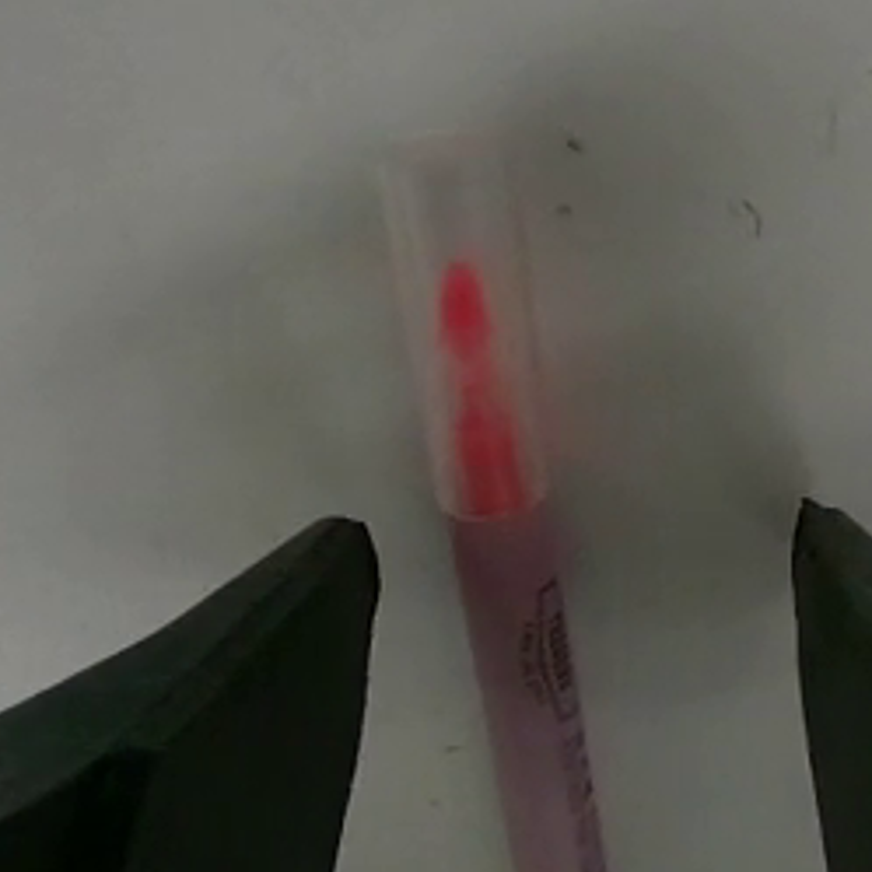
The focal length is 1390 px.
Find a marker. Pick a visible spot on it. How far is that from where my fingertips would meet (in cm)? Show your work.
Where the fingertips would meet: at (581, 542), depth: about 14.9 cm
Marker: at (457, 232), depth: about 14.5 cm
Forward = object depth - fingertip depth = 14.5 - 14.9 = -0.4 cm
Right of the fingertips: about -1.3 cm
Down from the fingertips: about -3.3 cm
Distance = sqrt(forward^2 + right^2 + down^2) = sqrt((-0.4)^2 + (-1.3)^2 + (-3.3)^2) = 3.6 cm
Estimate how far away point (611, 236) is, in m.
0.144
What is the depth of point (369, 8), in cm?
13.8
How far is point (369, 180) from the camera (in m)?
0.145
